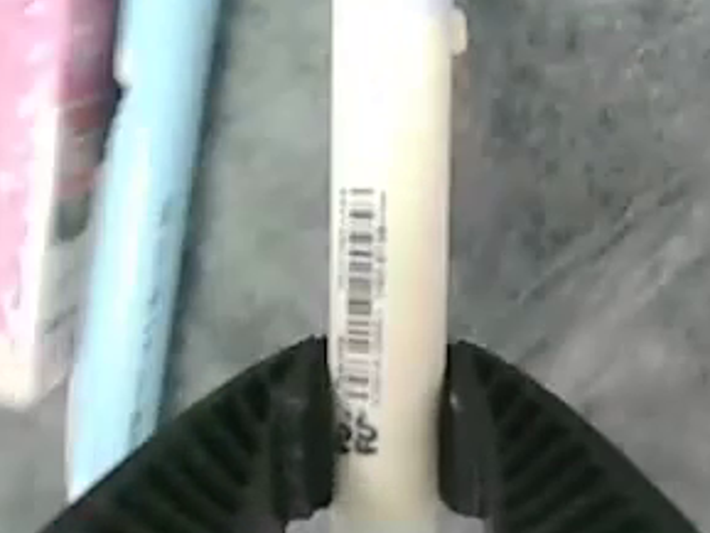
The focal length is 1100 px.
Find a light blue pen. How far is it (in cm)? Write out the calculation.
Position in the image: (158, 187)
Edges: (118, 51), (210, 62)
Span in the image = sqrt((210 - 118)**2 + (62 - 51)**2) = 93 px
Physical span ~ 1.2 cm
Distance = focal length * physical span / span in the image = 1100 * 1.2 / 93 = 14.2 cm
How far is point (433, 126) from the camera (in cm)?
12.4
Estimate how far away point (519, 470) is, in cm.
11.2
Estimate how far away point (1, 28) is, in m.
0.14
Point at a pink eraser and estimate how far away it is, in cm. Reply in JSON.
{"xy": [25, 11], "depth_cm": 14.0}
